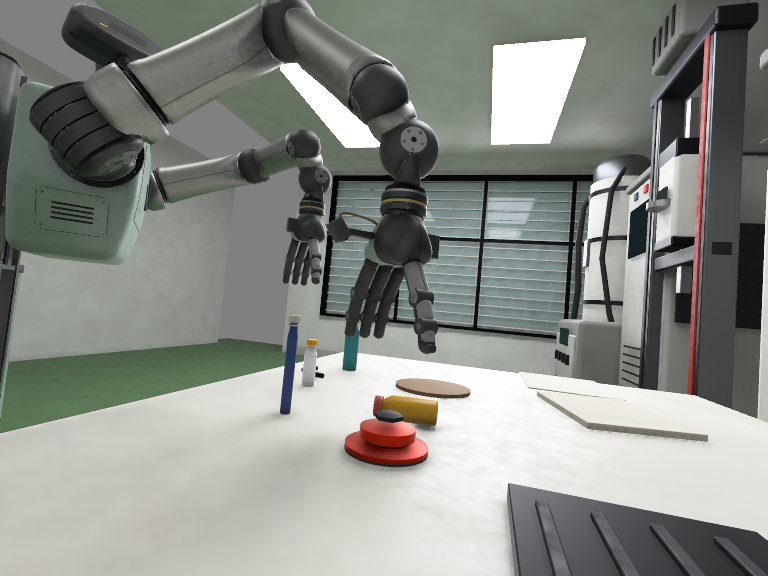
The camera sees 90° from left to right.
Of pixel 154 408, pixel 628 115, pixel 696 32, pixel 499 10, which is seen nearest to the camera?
pixel 154 408

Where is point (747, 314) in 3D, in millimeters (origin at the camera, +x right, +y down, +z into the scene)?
(2381, 174, 2532)

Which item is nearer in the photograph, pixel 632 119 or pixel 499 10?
pixel 499 10

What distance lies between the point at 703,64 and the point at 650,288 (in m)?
1.450

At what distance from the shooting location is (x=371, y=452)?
1.447 feet

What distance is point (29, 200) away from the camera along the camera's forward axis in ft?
2.049

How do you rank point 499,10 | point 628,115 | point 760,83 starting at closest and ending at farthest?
point 499,10, point 760,83, point 628,115

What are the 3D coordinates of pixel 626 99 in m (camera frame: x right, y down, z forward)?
(2.391, -1.858, 3.812)

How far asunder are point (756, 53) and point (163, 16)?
480.9 cm

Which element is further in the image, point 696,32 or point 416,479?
point 696,32

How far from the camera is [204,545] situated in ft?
0.882

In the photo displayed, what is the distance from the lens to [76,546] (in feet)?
0.840

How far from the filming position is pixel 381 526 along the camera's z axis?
0.312 m

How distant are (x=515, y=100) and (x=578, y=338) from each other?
2.441 metres

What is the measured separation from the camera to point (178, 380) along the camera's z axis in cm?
390.7

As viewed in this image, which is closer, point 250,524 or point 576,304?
point 250,524

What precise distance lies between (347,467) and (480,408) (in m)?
0.399

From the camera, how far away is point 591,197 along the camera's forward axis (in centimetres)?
414.8

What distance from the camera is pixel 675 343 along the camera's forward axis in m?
2.643

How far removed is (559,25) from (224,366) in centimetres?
489.3

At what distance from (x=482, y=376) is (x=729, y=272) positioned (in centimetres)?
182.3

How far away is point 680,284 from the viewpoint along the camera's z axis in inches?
95.70

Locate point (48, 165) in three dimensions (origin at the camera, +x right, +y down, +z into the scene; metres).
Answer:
(-0.544, -0.199, 0.627)
